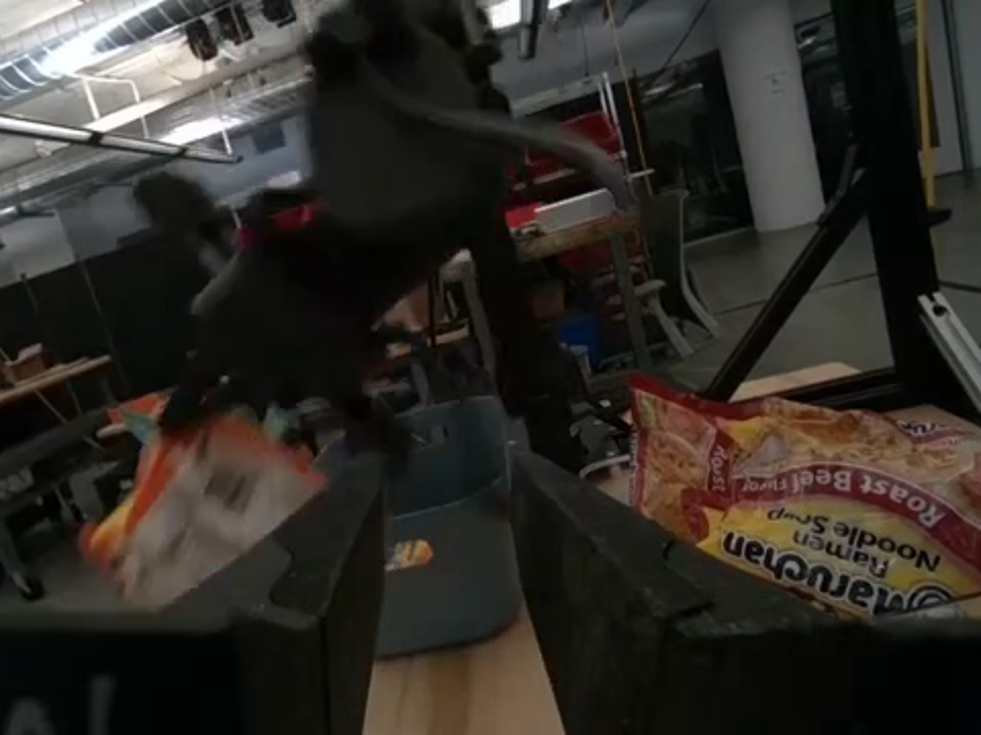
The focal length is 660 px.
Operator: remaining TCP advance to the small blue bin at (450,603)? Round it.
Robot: The small blue bin at (450,603) is 12 in ahead.
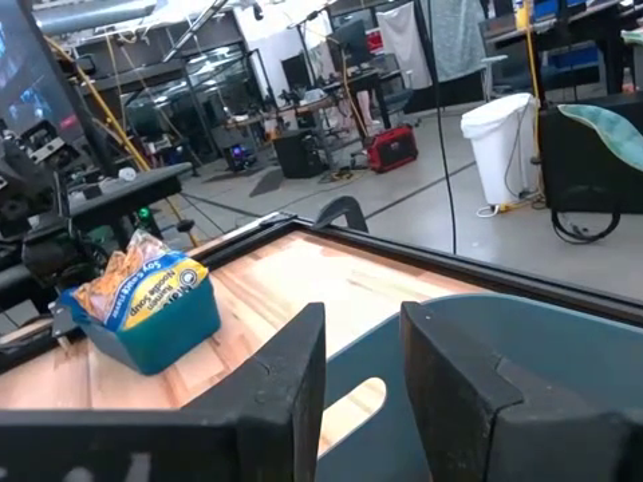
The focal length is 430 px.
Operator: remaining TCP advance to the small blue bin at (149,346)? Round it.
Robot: The small blue bin at (149,346) is 12 in ahead.
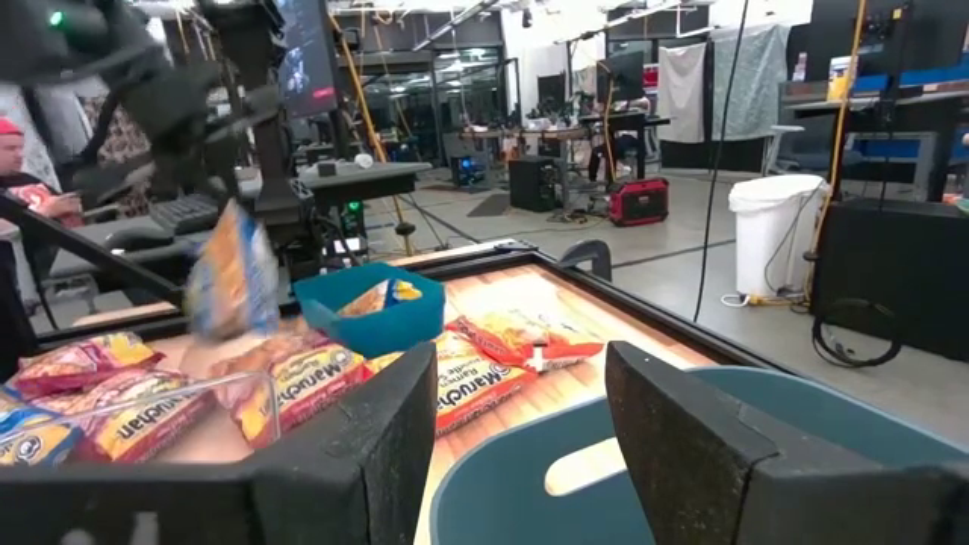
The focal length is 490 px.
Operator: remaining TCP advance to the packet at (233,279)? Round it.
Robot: The packet at (233,279) is 12 in ahead.
